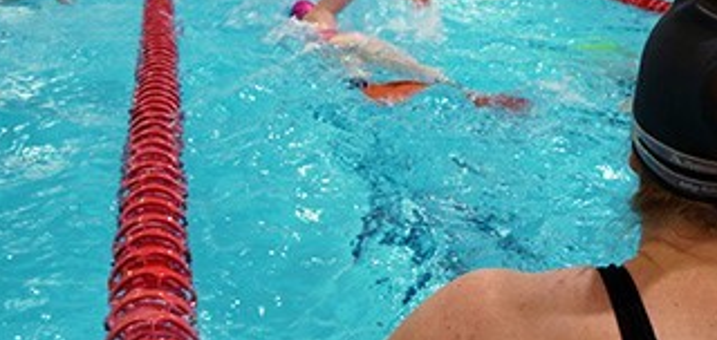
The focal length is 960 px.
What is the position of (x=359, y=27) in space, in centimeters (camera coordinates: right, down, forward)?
(1, -102, 689)

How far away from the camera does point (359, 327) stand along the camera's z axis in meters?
2.84

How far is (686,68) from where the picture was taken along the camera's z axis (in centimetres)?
94

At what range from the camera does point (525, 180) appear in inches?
152

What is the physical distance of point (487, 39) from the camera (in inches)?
261

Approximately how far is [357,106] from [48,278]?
6.74 ft

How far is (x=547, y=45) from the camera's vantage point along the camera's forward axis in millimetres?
6345

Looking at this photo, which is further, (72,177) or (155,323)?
(72,177)

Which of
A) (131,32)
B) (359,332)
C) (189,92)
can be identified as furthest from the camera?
(131,32)

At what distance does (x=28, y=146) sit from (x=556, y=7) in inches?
185

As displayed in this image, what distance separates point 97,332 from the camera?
9.09ft

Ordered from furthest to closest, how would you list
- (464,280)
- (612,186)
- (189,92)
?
(189,92), (612,186), (464,280)

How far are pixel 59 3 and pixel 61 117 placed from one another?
3.14 meters

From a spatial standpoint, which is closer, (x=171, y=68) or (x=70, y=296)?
(x=70, y=296)

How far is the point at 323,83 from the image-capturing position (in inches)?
205

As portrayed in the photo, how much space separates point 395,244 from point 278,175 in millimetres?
871

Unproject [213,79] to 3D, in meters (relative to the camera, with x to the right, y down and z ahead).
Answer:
(-0.82, -0.52, 5.52)

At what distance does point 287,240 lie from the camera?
3405mm

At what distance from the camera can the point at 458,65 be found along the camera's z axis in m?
5.92

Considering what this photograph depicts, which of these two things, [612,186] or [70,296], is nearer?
[70,296]

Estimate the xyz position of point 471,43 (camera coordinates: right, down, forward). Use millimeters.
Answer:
(777, -869, 6514)

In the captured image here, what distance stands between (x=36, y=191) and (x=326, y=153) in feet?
3.88

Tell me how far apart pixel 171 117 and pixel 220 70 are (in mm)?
1531
